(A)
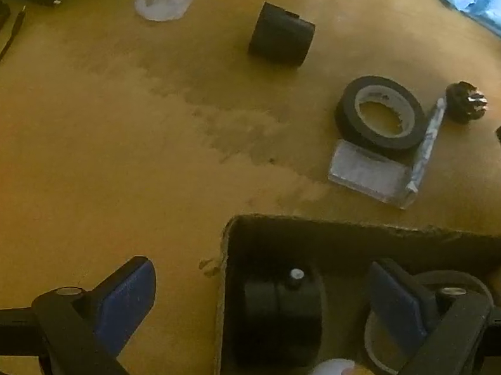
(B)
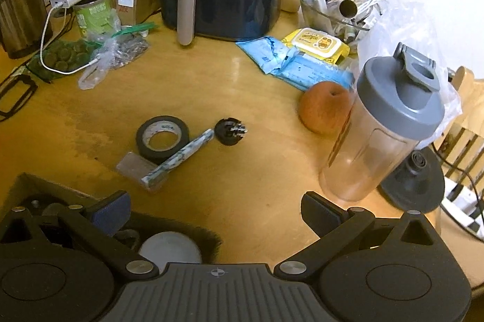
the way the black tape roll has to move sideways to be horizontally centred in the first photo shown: left.
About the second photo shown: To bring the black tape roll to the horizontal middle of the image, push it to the right.
